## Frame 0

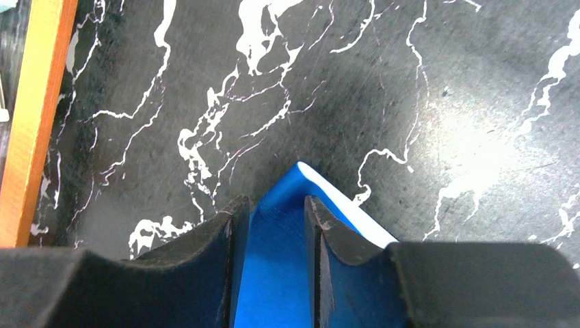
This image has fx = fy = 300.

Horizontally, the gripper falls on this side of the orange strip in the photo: right
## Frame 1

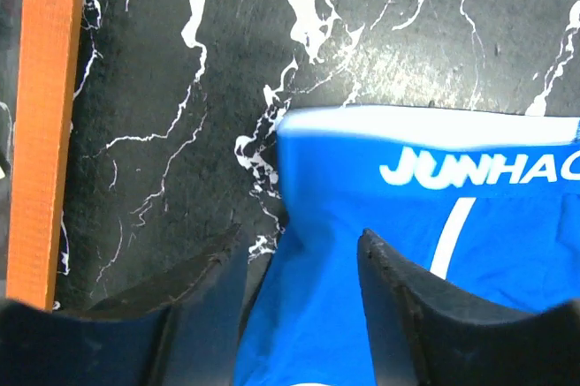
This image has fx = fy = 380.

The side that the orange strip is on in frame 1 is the left.
